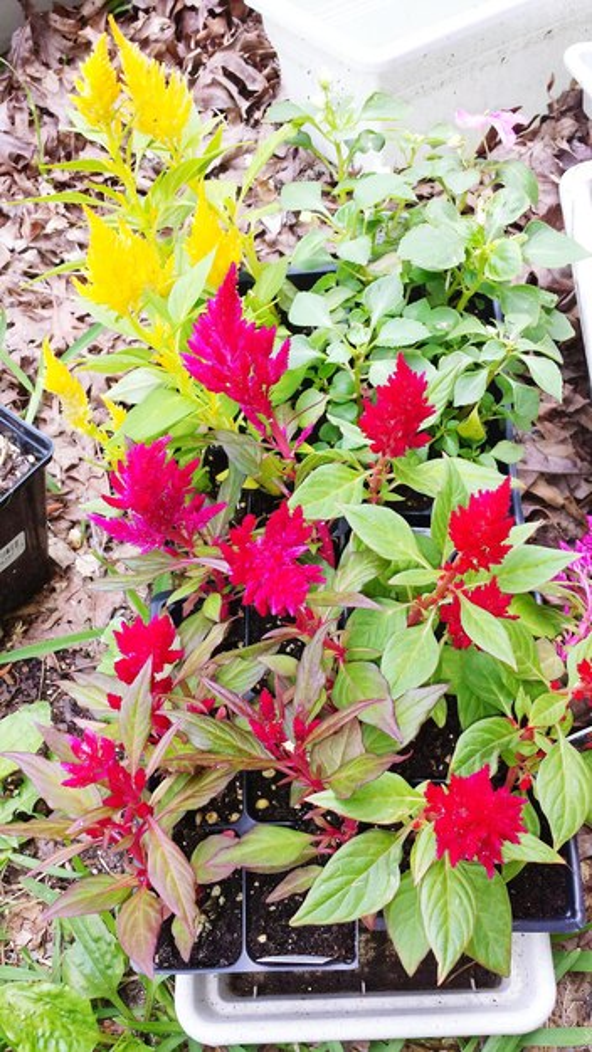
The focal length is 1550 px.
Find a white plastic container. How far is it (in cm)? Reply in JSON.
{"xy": [370, 1009], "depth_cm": 107.4}
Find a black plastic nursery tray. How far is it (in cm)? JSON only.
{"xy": [249, 913], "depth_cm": 105.0}
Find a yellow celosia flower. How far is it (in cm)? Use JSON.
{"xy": [153, 93], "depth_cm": 97.0}
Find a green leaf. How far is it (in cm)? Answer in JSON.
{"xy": [448, 913], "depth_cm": 92.4}
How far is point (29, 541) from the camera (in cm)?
131.5
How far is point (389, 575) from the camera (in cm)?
104.9
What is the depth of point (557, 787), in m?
0.953
